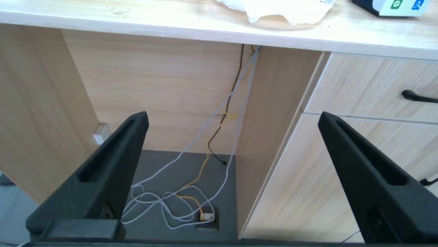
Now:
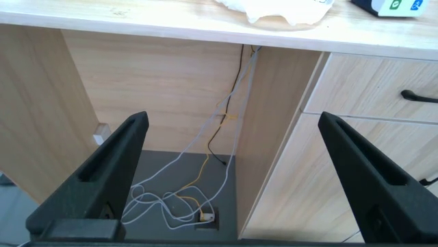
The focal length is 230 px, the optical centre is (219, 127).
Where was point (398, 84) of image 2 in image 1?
[399, 84]
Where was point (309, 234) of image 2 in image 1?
[309, 234]
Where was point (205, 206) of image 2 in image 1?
[205, 205]
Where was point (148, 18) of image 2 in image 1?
[148, 18]
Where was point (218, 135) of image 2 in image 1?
[218, 135]
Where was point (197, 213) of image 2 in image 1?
[197, 212]
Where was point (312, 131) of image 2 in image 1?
[312, 131]
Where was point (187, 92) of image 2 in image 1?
[187, 91]
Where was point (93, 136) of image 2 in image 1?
[93, 135]
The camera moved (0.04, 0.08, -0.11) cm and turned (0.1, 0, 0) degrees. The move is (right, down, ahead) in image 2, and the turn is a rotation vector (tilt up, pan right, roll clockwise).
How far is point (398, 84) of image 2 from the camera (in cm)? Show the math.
Match in image 1: (399, 84)
Lens distortion: small
With the camera's turn undone = (399, 84) rotated by (-0.1, 0, 0) degrees = (399, 84)
Shift in x = 399 - 398 = 1 px, too small to triangulate
Estimated depth ~ 36.2 cm
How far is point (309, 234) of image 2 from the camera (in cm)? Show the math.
Match in image 1: (309, 234)
Lens distortion: small
With the camera's turn undone = (309, 234) rotated by (-0.1, 0, 0) degrees = (309, 234)
Shift in x = 309 - 309 = 0 px, too small to triangulate
Estimated depth ~ 91.7 cm
